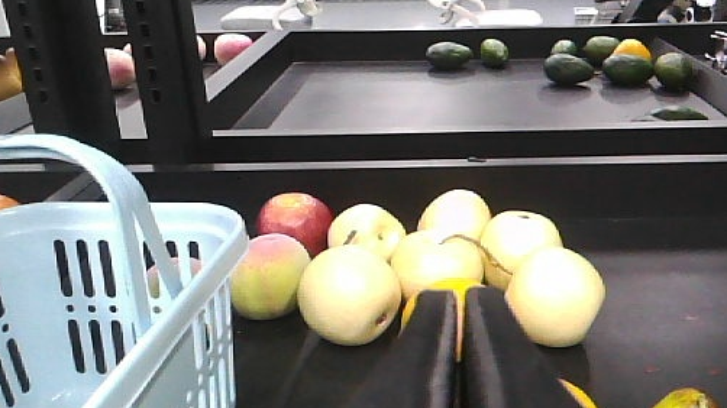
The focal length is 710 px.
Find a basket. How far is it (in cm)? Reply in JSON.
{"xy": [115, 387], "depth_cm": 32.6}
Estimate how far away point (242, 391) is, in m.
0.561
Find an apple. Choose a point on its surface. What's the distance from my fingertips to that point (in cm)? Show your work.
Where the fingertips would meet: pixel (455, 342), depth ~ 12.0 cm
Apple: pixel (349, 292), depth ~ 58.1 cm
Ahead = object depth - fingertip depth = 58.1 - 12.0 = 46.1 cm
Right of the fingertips ~ -8.6 cm
Down from the fingertips ~ 7.5 cm
Straight-line distance = sqrt(ahead**2 + right**2 + down**2) = sqrt(46.1**2 + (-8.6)**2 + 7.5**2) = 47.5 cm
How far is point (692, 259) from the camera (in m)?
0.734
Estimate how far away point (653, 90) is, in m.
1.332
